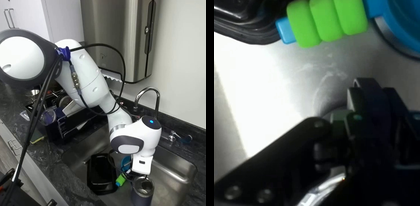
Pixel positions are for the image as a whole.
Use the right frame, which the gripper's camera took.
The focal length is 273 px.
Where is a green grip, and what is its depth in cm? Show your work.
Pixel: (327, 14)
Opposite edges: (291, 25), (363, 5)
Size in the image = sqrt((363 - 291)^2 + (25 - 5)^2) = 75 px
Actual size: about 4.9 cm
Depth = focal length * actual size / size in the image = 273 * 4.9 / 75 = 17.8 cm
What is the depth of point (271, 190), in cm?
8.6
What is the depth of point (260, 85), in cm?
23.6
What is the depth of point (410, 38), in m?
0.188
